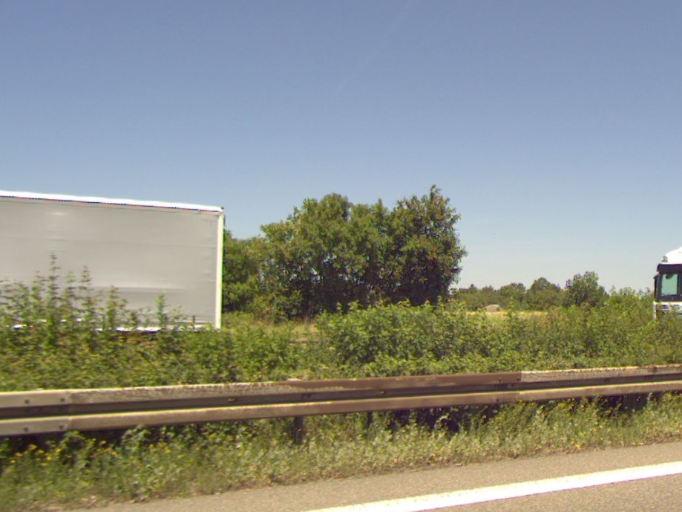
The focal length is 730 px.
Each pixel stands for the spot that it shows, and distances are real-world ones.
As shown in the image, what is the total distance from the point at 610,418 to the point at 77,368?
5109mm

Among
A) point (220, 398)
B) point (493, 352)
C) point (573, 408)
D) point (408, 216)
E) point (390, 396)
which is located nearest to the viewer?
point (220, 398)

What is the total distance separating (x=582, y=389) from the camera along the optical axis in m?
7.44

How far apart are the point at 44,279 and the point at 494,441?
4.25 metres

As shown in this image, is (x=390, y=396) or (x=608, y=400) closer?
(x=390, y=396)

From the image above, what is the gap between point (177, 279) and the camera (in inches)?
723

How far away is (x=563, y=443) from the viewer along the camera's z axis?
22.1 feet

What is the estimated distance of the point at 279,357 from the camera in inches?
296

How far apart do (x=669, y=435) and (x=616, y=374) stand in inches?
33.6

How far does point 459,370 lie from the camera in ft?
22.4

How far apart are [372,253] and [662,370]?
4416cm

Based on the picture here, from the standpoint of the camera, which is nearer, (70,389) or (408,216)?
(70,389)

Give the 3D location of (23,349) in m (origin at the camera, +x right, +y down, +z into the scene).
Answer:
(-2.67, 0.78, 6.80)

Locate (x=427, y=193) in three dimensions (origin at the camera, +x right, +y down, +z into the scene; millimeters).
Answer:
(5906, -4079, 49325)

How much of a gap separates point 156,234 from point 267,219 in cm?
268

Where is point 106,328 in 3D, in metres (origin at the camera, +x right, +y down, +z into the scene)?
(-2.11, 0.65, 7.16)

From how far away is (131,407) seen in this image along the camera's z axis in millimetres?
5910

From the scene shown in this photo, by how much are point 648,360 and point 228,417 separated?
456cm

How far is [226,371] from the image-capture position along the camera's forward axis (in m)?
6.45

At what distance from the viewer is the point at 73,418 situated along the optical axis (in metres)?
5.75

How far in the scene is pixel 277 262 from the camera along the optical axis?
63.3ft

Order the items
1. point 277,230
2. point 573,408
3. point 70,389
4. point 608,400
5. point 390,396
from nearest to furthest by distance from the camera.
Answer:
point 70,389 < point 390,396 < point 573,408 < point 608,400 < point 277,230

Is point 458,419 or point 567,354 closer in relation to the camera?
point 458,419
